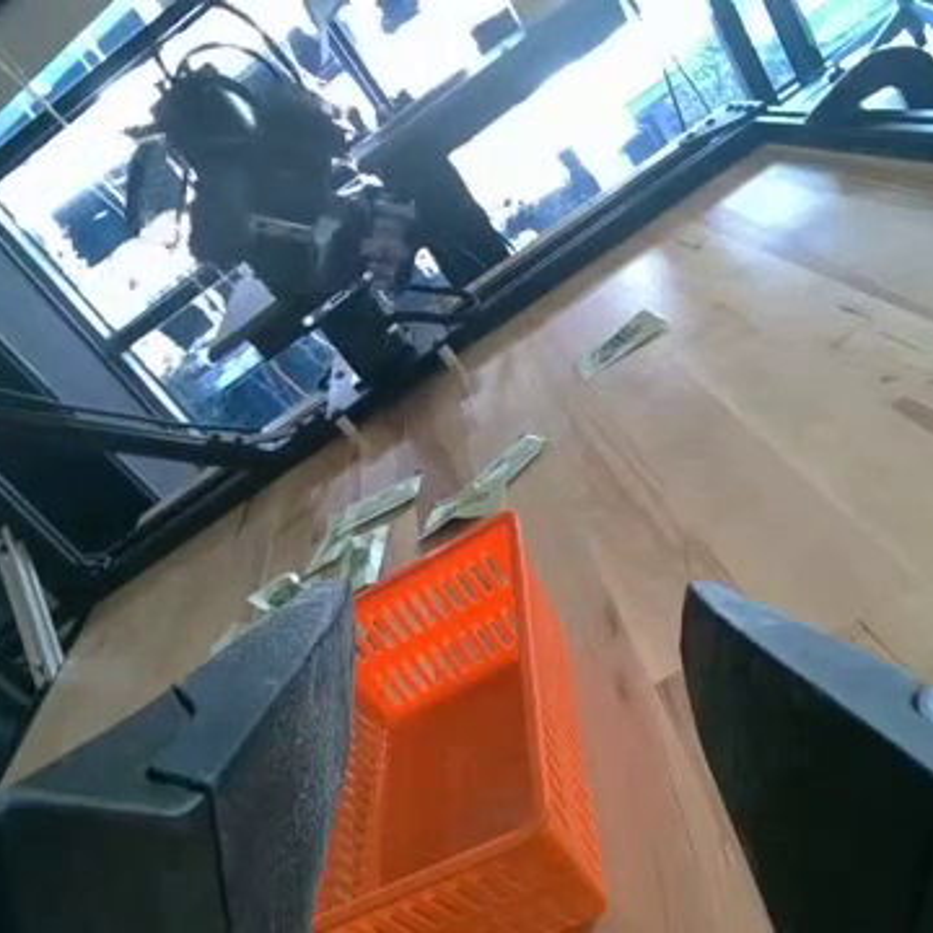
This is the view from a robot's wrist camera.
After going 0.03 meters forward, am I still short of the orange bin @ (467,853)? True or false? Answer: True
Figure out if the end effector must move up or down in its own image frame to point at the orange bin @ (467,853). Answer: down
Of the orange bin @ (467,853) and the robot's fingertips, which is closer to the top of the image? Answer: The robot's fingertips
